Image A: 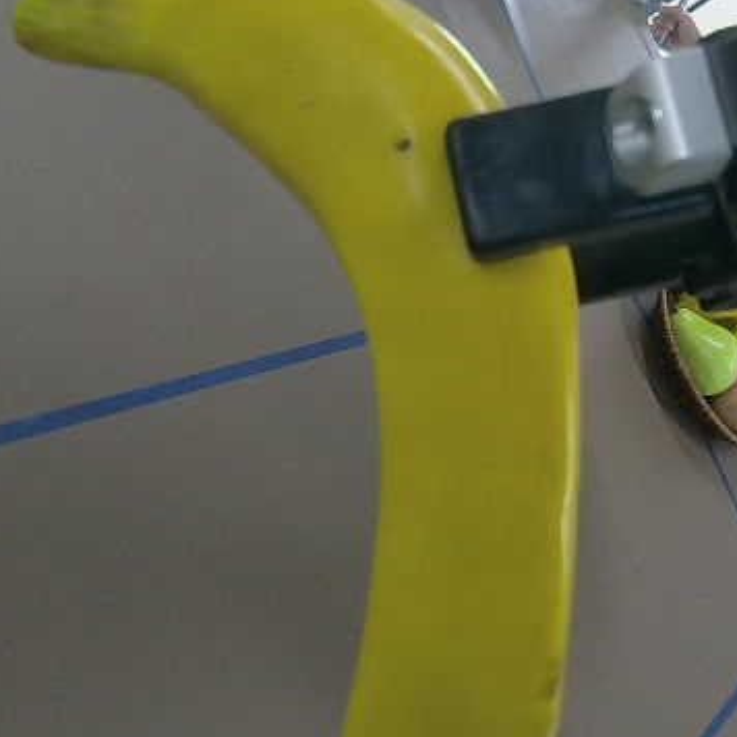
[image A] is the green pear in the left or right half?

right

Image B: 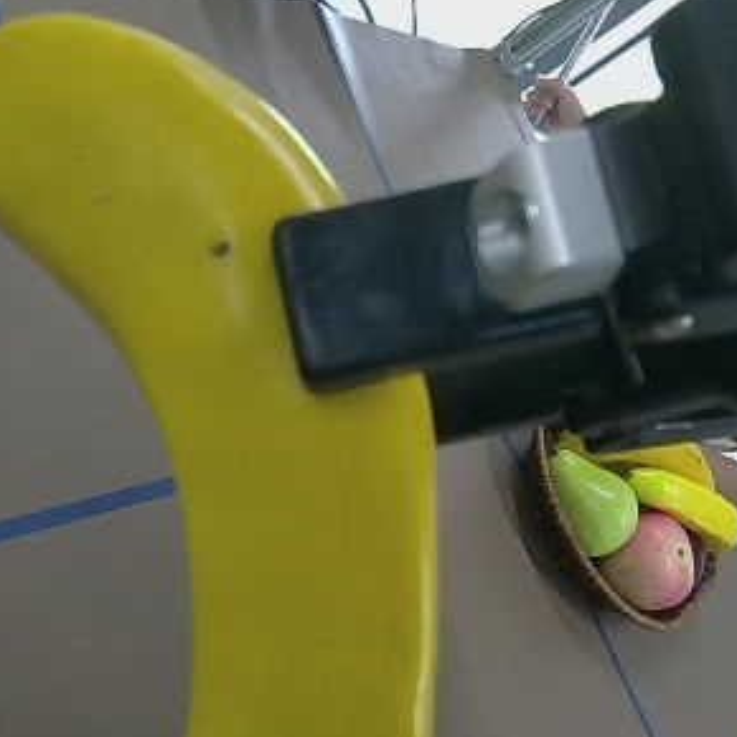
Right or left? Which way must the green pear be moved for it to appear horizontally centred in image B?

left

